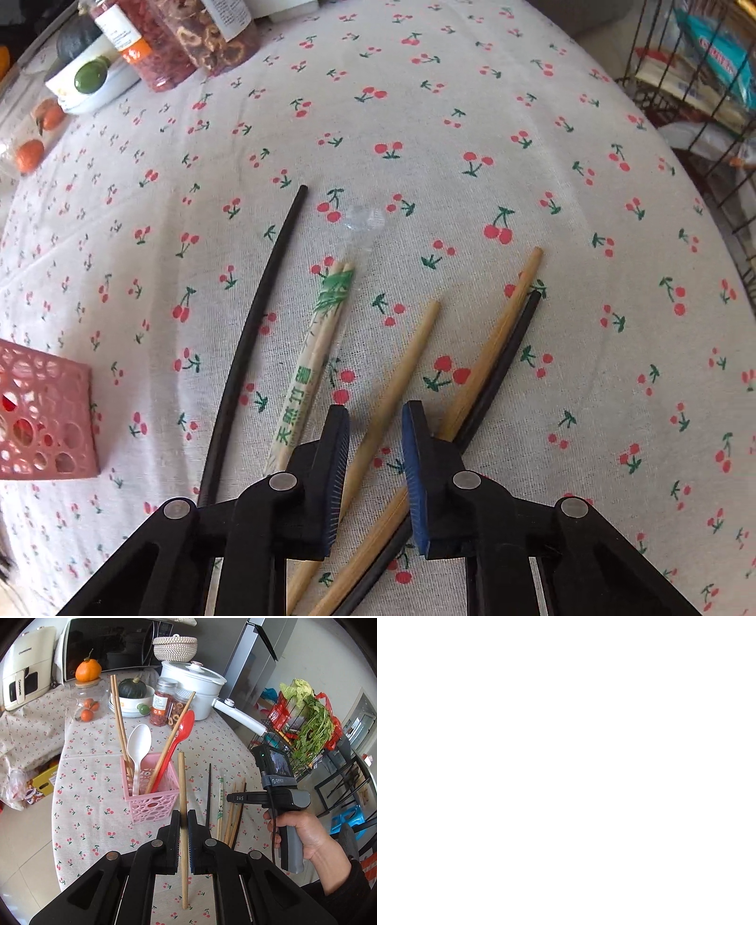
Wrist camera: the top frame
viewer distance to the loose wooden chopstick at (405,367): 13 centimeters
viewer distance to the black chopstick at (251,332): 14 centimeters
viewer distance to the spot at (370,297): 14 centimeters
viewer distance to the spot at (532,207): 14 centimeters
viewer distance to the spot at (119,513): 13 centimeters
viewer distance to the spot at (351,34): 19 centimeters
